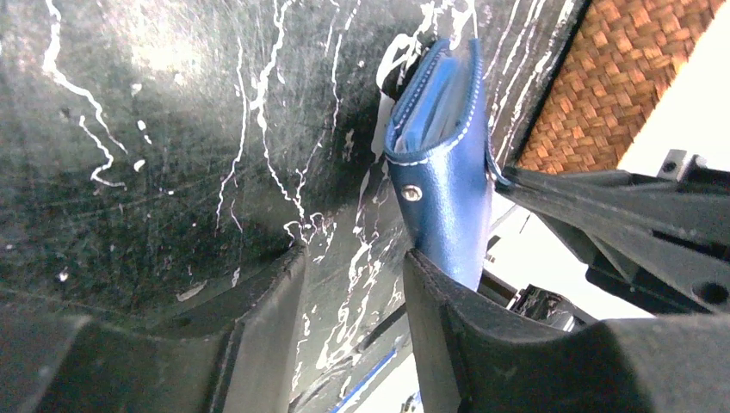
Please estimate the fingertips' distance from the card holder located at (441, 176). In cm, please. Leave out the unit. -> 5
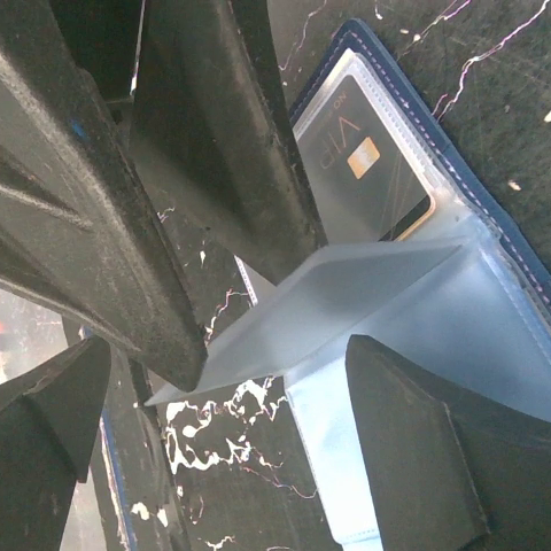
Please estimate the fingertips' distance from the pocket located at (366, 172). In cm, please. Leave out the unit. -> 7
